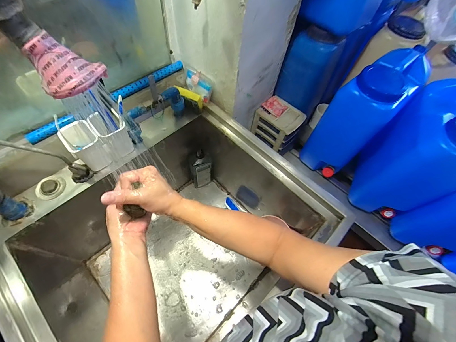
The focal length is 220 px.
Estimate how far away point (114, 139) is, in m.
0.564
